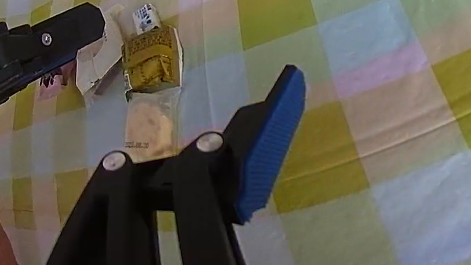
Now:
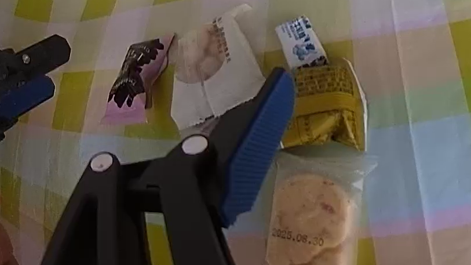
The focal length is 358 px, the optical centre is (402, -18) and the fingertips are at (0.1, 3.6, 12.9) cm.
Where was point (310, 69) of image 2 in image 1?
[145, 33]
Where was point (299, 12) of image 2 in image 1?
[146, 1]
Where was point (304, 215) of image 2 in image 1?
[140, 129]
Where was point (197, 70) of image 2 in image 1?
[88, 52]
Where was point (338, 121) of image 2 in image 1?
[159, 65]
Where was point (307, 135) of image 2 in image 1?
[143, 78]
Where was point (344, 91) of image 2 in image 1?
[162, 44]
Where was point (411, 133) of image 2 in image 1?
[206, 68]
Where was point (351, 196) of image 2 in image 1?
[163, 111]
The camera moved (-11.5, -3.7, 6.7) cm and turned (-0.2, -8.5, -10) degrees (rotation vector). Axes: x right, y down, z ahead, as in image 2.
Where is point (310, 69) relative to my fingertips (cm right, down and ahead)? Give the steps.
In image 1: (145, 33)
Lens distortion: too large to triangulate
Depth by eye ≈ 17.1 cm
Right of the camera ≈ -4.6 cm
Down from the camera ≈ 4.4 cm
From the fingertips = (right, down, depth) − fingertips = (-4.6, 4.4, 17.1) − (0.1, 3.6, 12.9) = (-4.7, 0.8, 4.2) cm
Would closing now pinch that exact spot? no
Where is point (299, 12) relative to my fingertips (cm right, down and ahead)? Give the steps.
In image 1: (146, 1)
Lens distortion: too large to triangulate
Depth by eye ≈ 22.2 cm
Right of the camera ≈ -6.6 cm
Down from the camera ≈ 1.9 cm
From the fingertips = (right, down, depth) − fingertips = (-6.6, 1.9, 22.2) − (0.1, 3.6, 12.9) = (-6.7, -1.7, 9.3) cm
Would closing now pinch that exact spot? no
